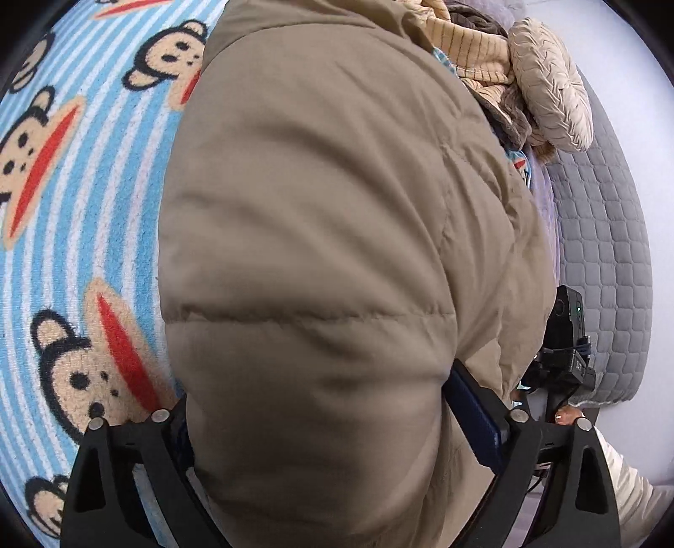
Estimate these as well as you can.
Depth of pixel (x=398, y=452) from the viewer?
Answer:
73 millimetres
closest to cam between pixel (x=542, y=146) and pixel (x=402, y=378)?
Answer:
pixel (x=402, y=378)
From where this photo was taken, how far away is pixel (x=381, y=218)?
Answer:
70 millimetres
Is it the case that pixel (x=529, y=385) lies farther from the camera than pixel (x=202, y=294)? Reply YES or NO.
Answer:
YES
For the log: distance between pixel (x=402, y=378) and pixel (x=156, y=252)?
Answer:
111 millimetres
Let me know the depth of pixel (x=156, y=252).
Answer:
94 millimetres
